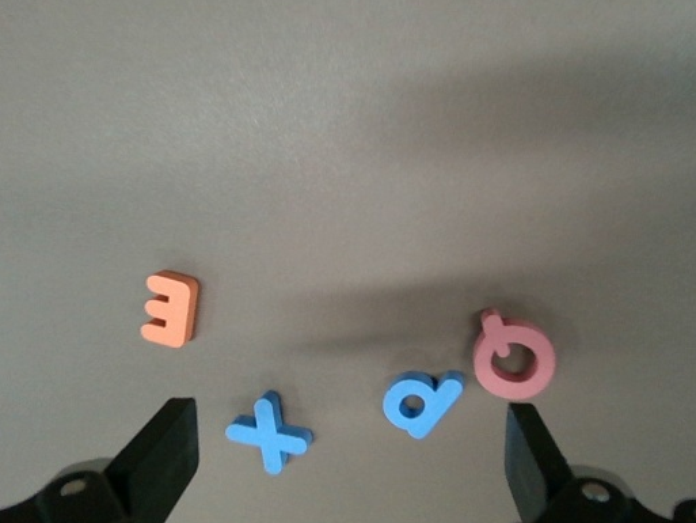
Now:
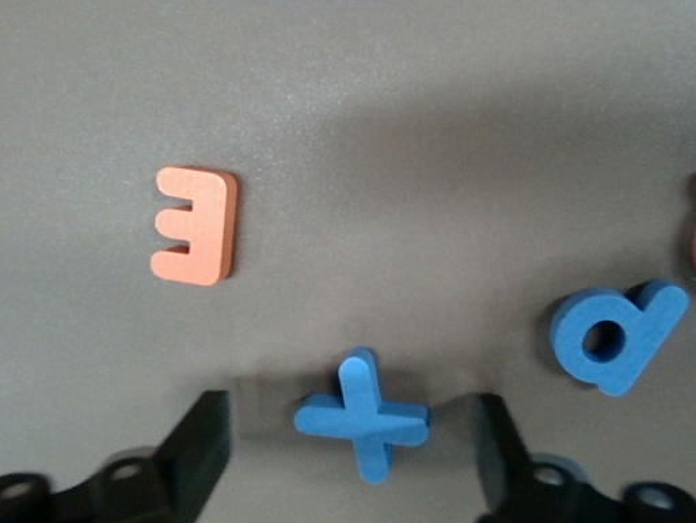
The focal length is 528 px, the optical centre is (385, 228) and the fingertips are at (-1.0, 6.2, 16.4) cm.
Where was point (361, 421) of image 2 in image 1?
[266, 436]
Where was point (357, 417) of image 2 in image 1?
[264, 434]
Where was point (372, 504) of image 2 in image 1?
[270, 486]
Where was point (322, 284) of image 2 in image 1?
[249, 350]
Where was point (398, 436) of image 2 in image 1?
[288, 447]
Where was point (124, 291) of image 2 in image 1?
[121, 345]
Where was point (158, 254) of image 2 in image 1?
[145, 326]
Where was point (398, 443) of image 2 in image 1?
[288, 451]
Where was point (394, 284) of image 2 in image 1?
[293, 356]
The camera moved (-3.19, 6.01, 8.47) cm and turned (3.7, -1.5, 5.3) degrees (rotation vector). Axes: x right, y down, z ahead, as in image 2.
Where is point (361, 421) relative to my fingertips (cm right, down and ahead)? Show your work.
In image 1: (266, 436)
Lens distortion: small
Corrected for the turn = (266, 436) rotated by (-3.7, 1.5, -5.3) degrees = (299, 485)
Disparity in y = 485 - 421 = 64 px
Pixels from centre = 485 - 228 = 257 px
Depth = (focal length × move down - pixels from centre × move ahead) / disparity = (528 × 6.01 - 257 × 8.47) / 64 = (3173.28 - 2176.79) / 64 = 996.49 / 64 = 15.6 cm
Right of the camera = (x - centre x) × depth / focal length = (361 - 385) × 15.6 / 528 = -0.7 cm
Down from the camera = (y - centre y) × depth / focal length = (421 - 228) × 15.6 / 528 = 5.7 cm
Offset = (right, down, depth) - fingertips = (-0.7, 5.7, 15.6) - (-1.0, 6.2, 16.4) = (0.3, -0.5, -0.8) cm
Is that point where the fingertips would close? yes
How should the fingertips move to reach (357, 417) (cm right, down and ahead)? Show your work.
In image 1: (264, 434)
Lens distortion: small
Corrected for the turn = (264, 434) rotated by (-3.7, 1.5, -5.3) degrees = (297, 483)
Disparity in y = 483 - 417 = 66 px
Pixels from centre = 483 - 228 = 255 px
Depth = (focal length × move down - pixels from centre × move ahead) / disparity = (528 × 6.01 - 255 × 8.47) / 66 = (3173.28 - 2159.85) / 66 = 1013.43 / 66 = 15.4 cm
Right of the camera = (x - centre x) × depth / focal length = (357 - 385) × 15.4 / 528 = -0.8 cm
Down from the camera = (y - centre y) × depth / focal length = (417 - 228) × 15.4 / 528 = 5.5 cm
Offset = (right, down, depth) - fingertips = (-0.8, 5.5, 15.4) - (-1.0, 6.2, 16.4) = (0.2, -0.7, -1.0) cm
Is that point where the fingertips would close? yes
